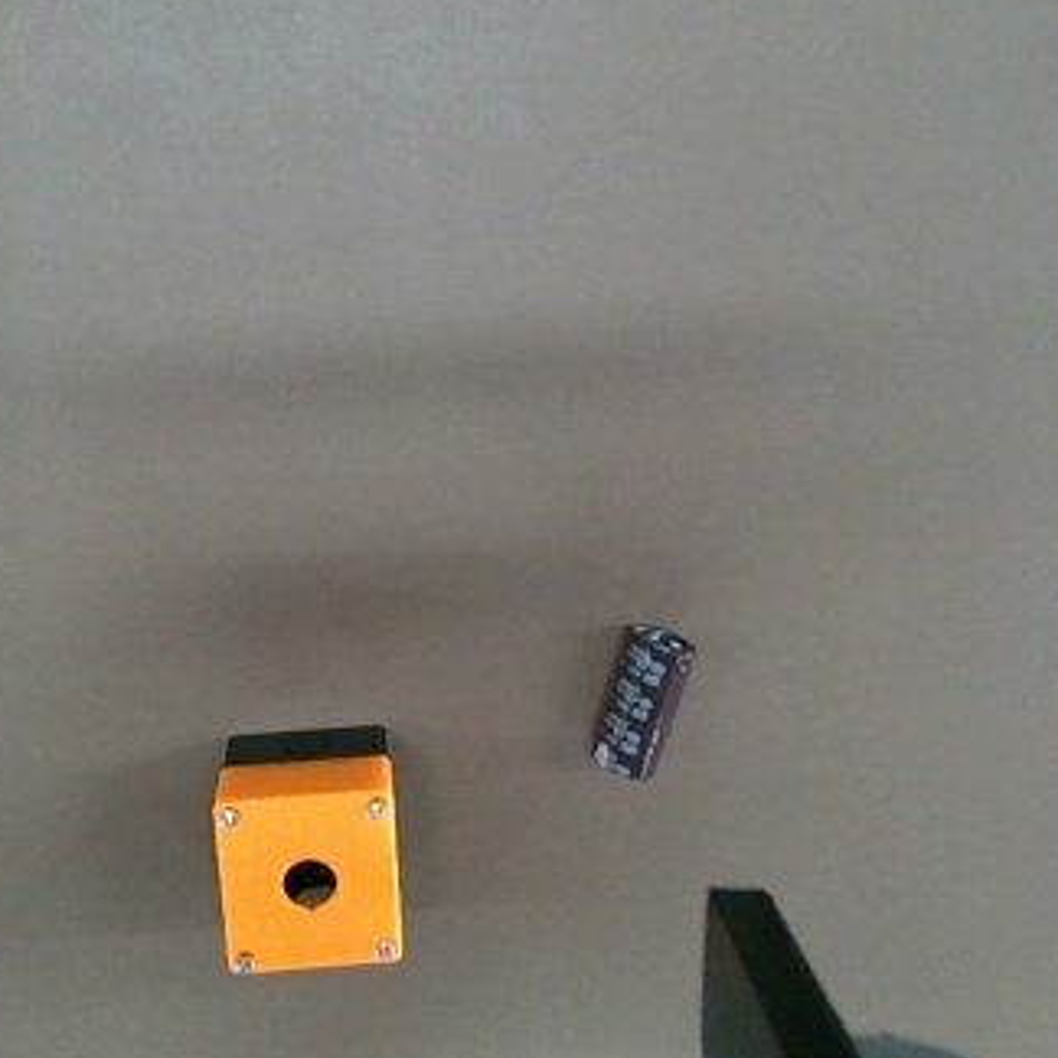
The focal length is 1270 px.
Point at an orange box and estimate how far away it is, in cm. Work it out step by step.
Pixel: (308, 811)
Opposite edges: (298, 731), (316, 969)
Apparent size = √((316 − 298)² + (969 − 731)²) = 239 px
True size ≈ 9.8 cm
Depth = focal length × true size / apparent size = 1270 × 9.8 / 239 = 52.1 cm
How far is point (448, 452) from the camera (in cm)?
53.9
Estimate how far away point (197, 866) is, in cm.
57.5
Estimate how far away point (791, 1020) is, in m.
0.119
